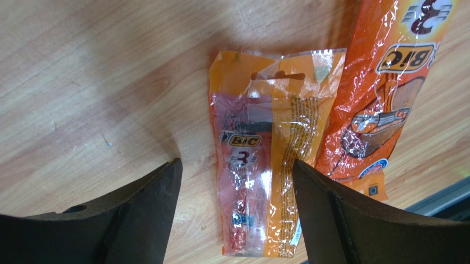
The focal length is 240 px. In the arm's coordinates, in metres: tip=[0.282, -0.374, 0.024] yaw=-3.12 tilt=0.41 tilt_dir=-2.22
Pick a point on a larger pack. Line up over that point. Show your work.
Larger pack: at (380, 82)
Spot straight below the gripper: (237, 164)
Offset right in the picture ≈ 0.078 m
Offset up in the picture ≈ 0.051 m
Picture right, in the arm's axes = (cos(yaw), sin(yaw)) = (cos(-3.12), sin(-3.12)) = (-1.000, -0.022)
Picture up, in the arm's axes = (-sin(yaw), cos(yaw)) = (0.022, -1.000)
Move = offset right * picture right + offset up * picture up = 0.078 * (-1.000, -0.022) + 0.051 * (0.022, -1.000) = (-0.077, -0.053) m
Target = tip + move = (0.282, -0.374) + (-0.077, -0.053) = (0.205, -0.427) m
Distance to move = sqrt((-0.077)^2 + (-0.053)^2) = 0.093 m
Lined up to begin with (within 0.02 m)? 0.093 >= 0.02, so no
